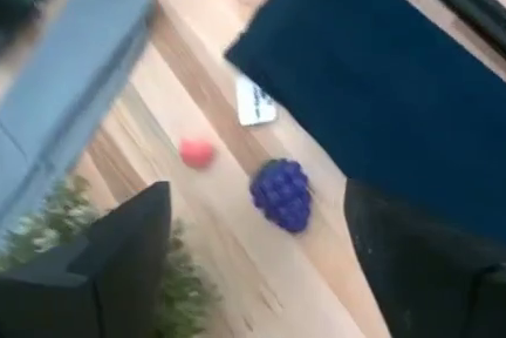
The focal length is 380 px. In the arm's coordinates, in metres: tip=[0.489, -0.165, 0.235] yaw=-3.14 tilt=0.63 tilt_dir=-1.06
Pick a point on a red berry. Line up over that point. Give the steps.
Red berry: at (196, 153)
Going straight down, the gripper lands at: (327, 197)
Gap right in the image ≈ -0.115 m
Gap up in the image ≈ 0.041 m
Image right, in the arm's axes = (cos(yaw), sin(yaw)) = (cos(-3.14), sin(-3.14)) = (-1.000, -0.002)
Image up, in the arm's axes = (-sin(yaw), cos(yaw)) = (0.002, -1.000)
Move = gap right × image right + gap up × image up = -0.115 × (-1.000, -0.002) + 0.041 × (0.002, -1.000) = (0.115, -0.041) m
Target = tip + move = (0.489, -0.165) + (0.115, -0.041) = (0.604, -0.206) m
Distance to move = √(0.115² + (-0.041)²) = 0.122 m
Lined up to begin with (within 0.02 m)? 0.122 ≥ 0.02, so no
